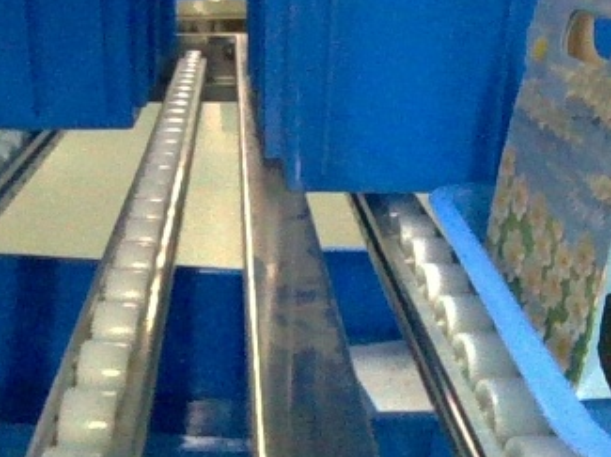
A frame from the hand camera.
deeper of the spot at (115, 0) and the spot at (482, 17) - The spot at (115, 0).
the spot at (260, 209) depth value - 0.447 metres.
camera range to the spot at (160, 213) - 0.509 metres.
the spot at (123, 424) range from camera - 0.314 metres.
camera range to the spot at (42, 42) - 0.641 metres.
the spot at (136, 36) observed depth - 0.685 metres.
